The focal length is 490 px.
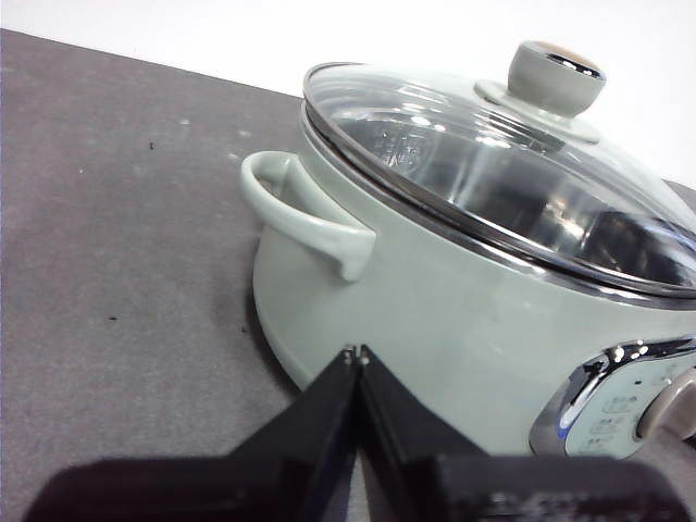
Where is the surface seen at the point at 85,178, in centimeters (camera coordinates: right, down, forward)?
(-21.6, -6.6, 39.6)

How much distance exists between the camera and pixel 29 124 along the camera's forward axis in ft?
1.443

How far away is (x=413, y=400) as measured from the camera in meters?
0.099

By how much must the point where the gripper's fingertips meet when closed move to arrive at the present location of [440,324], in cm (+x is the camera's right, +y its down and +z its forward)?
(3.7, 0.0, 8.1)

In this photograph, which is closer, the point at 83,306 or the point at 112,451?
the point at 112,451

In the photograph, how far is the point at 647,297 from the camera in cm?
20.6

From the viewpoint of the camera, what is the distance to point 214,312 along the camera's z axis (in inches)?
12.45

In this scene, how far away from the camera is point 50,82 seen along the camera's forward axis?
52.3 centimetres

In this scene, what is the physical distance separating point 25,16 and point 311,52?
14.35 inches

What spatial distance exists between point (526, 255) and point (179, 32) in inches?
25.23

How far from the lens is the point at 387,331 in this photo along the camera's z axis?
0.226 metres

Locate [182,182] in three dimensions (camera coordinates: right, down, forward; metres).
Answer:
(-0.152, -0.070, 0.433)

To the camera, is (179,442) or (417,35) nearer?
(179,442)

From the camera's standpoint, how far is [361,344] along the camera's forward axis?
235 mm

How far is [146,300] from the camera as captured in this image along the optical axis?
308 mm

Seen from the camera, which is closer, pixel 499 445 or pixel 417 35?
pixel 499 445

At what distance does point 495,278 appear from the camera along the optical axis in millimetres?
199

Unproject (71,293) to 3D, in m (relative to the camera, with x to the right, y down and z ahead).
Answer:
(-0.169, 0.019, 0.295)

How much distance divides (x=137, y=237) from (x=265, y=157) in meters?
0.160

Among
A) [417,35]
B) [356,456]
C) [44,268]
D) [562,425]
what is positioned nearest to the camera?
[356,456]

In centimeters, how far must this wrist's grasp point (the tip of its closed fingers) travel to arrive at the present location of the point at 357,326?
10.1

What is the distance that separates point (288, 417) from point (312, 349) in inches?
6.40

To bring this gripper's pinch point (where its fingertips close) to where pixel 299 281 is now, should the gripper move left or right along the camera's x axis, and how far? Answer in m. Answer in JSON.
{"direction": "left", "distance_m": 0.029}

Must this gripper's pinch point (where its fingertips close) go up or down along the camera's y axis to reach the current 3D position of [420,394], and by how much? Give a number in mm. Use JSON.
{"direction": "down", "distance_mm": 35}

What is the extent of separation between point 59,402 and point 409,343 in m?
0.170

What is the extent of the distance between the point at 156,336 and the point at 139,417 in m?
0.055

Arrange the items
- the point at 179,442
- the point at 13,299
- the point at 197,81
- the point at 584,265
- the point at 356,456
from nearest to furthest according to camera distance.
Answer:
the point at 356,456
the point at 584,265
the point at 179,442
the point at 13,299
the point at 197,81
